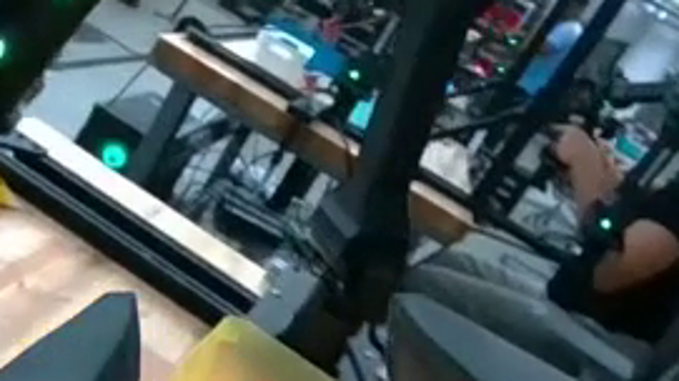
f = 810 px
- Depth to pixel column 86, row 99, please. In meters, please.
- 3.803 metres
- How far off is pixel column 442, row 81 from whoever took this picture? In meters, please.
- 0.626 metres
- Distance of pixel column 442, row 63 from the lens? In meters, please.
- 0.616 metres
